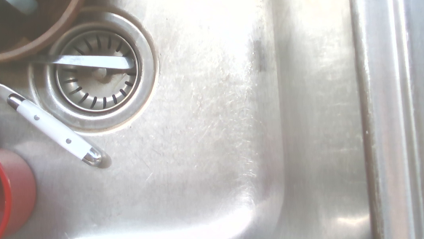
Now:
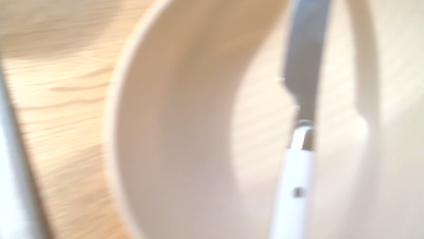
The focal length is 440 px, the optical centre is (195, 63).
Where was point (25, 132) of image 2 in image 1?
out of view
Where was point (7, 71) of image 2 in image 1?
out of view
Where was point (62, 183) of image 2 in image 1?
out of view
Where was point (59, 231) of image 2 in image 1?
out of view
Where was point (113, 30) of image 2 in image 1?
out of view
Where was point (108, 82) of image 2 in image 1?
out of view
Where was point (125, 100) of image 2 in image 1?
out of view
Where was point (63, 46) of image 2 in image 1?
out of view
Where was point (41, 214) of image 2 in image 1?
out of view
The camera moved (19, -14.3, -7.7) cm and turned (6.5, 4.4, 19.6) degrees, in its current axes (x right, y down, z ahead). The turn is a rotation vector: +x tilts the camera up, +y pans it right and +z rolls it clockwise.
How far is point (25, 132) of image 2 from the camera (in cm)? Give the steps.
In image 1: out of view, so can't triangulate
Depth by eye ≈ 27.5 cm
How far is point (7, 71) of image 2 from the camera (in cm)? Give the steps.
In image 1: out of view, so can't triangulate
Depth by eye ≈ 28.0 cm
